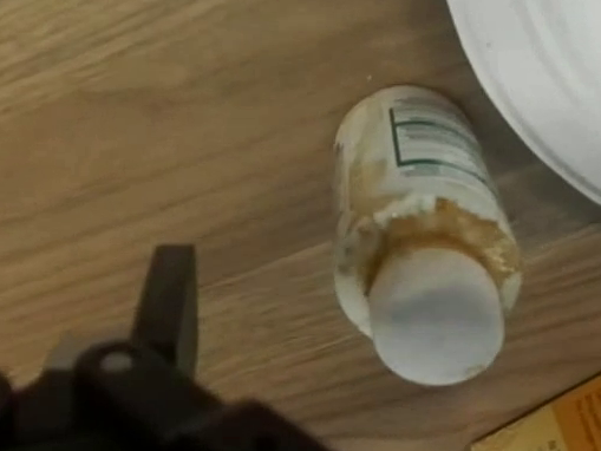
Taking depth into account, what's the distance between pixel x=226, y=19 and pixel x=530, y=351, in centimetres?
14.9 cm
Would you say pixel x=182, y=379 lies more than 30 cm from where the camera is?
no
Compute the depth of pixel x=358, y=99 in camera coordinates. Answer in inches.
10.0 in
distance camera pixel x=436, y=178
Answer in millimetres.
192 mm
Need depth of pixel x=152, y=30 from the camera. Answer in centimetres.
24.8 cm
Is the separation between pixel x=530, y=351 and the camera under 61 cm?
yes
